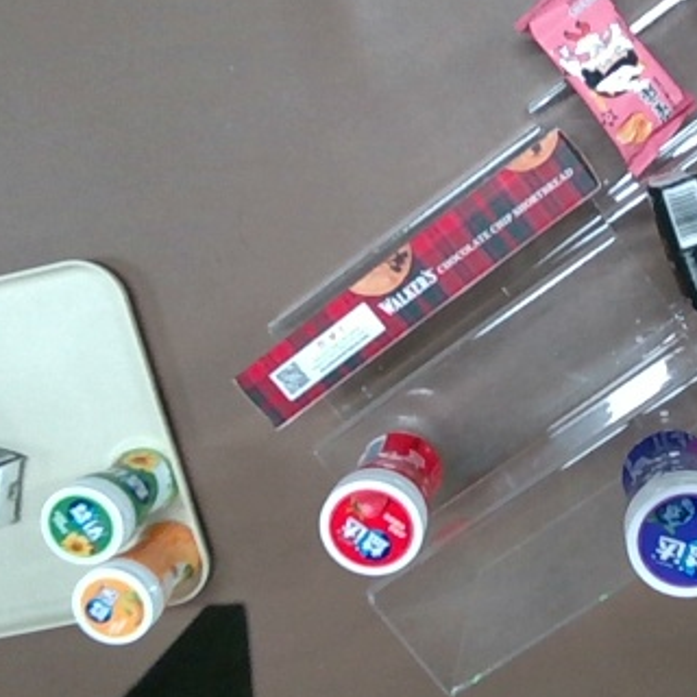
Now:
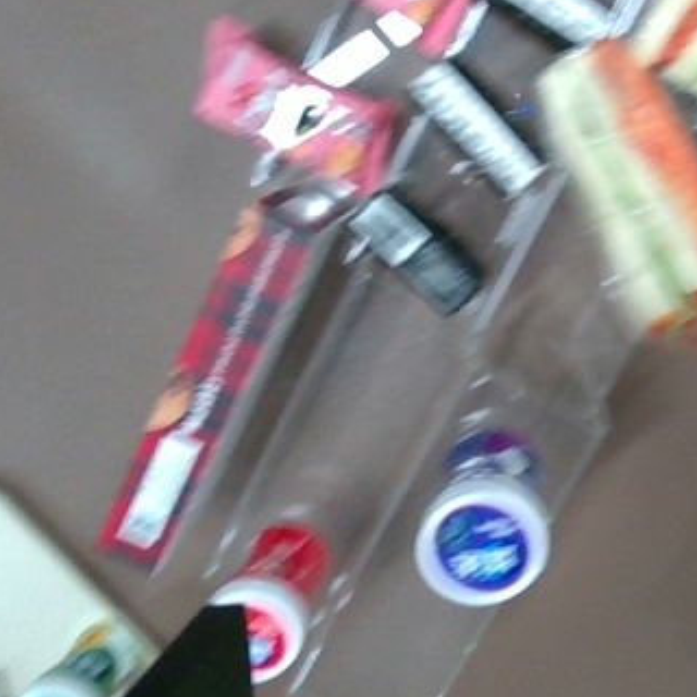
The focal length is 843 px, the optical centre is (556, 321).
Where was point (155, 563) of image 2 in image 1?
[288, 417]
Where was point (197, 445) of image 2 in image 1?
[384, 325]
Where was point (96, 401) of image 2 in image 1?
[261, 241]
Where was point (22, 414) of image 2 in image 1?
[184, 221]
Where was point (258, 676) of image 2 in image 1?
[364, 567]
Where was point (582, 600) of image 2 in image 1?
[614, 624]
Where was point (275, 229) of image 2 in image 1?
[567, 164]
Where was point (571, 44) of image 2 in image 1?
out of view
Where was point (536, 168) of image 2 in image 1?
out of view
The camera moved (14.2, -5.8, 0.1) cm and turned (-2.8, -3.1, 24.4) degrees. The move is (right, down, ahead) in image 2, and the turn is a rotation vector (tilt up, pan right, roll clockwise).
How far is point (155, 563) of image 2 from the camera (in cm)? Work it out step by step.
Match in image 1: (288, 417)
Lens distortion: small
With the camera's turn undone = (288, 417) rotated by (2.8, 3.1, -24.4) degrees = (391, 466)
Disparity in x = 391 − 155 = 236 px
Pixels from centre = 391 − 556 = -165 px
Depth = (focal length × move right − pixels from centre × move ahead) ÷ disparity = (843 × 14.2 − (-165) × 0.1) ÷ 236 = (11970.6 − (-16.5)) ÷ 236 = 11987.1 ÷ 236 = 50.8 cm
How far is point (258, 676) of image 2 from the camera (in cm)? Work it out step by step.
Match in image 1: (364, 567)
Lens distortion: small
With the camera's turn undone = (364, 567) rotated by (2.8, 3.1, -24.4) degrees = (520, 569)
Disparity in x = 520 − 258 = 262 px
Pixels from centre = 520 − 556 = -36 px
Depth = (focal length × move right − pixels from centre × move ahead) ÷ disparity = (843 × 14.2 − (-36) × 0.1) ÷ 262 = (11970.6 − (-3.6)) ÷ 262 = 11974.2 ÷ 262 = 45.7 cm
